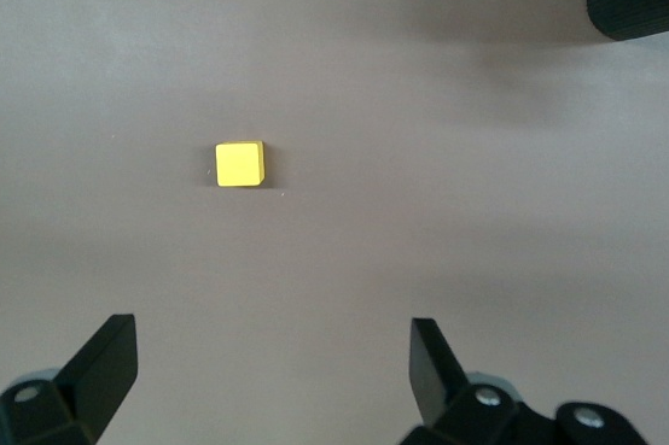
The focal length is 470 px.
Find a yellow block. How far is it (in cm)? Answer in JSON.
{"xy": [239, 158], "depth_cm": 54.4}
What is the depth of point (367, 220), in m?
0.600
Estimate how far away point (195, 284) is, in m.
0.616
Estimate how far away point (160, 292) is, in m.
0.619
